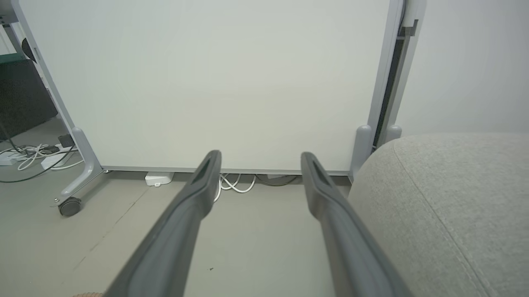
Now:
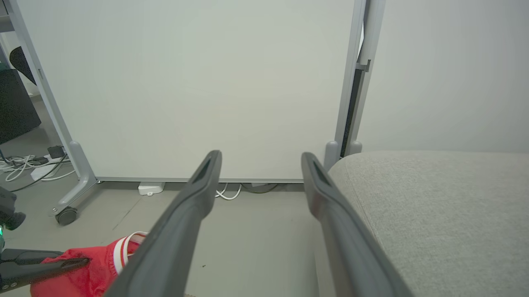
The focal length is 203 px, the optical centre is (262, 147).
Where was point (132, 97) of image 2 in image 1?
[132, 76]
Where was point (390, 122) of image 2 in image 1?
[438, 102]
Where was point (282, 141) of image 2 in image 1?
[302, 126]
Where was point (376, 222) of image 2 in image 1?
[467, 238]
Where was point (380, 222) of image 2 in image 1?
[474, 238]
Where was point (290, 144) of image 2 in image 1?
[312, 130]
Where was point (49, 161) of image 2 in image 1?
[60, 150]
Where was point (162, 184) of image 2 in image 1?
[170, 174]
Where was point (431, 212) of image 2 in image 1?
out of view
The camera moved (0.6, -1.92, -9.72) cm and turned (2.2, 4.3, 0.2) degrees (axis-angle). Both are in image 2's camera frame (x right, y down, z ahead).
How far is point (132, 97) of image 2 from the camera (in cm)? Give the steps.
Same point in image 1: (132, 76)
Lens distortion: small
Corrected for the turn = (132, 76) rotated by (-2.2, -4.3, -0.2) degrees = (111, 82)
Disparity in x = 111 - 132 = -21 px
Pixels from centre = 111 - 262 = -151 px
Depth = (focal length * move right - pixels from centre * move ahead) / disparity = (203 * 0.6 - (-151) * (-9.72)) / (-21) = (121.8 - 1467.72) / (-21) = -1345.92 / (-21) = 64.1 cm
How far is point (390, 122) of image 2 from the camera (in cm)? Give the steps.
Same point in image 1: (438, 102)
Lens distortion: too large to triangulate
Depth ~ 64.6 cm
